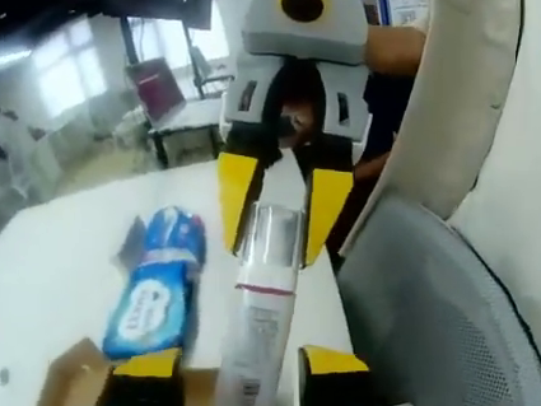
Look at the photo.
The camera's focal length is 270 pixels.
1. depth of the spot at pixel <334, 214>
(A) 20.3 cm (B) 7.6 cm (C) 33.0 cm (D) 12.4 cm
D
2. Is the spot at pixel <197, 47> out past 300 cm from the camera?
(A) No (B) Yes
A
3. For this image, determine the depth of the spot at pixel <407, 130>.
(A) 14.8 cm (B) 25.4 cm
B
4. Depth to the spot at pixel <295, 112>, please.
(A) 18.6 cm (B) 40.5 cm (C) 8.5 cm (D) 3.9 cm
A
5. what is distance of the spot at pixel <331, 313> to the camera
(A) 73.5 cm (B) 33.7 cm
B
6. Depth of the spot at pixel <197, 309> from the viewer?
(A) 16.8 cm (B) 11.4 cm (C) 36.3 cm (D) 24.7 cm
C
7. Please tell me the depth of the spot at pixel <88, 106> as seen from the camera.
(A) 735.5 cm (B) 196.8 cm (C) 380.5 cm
C
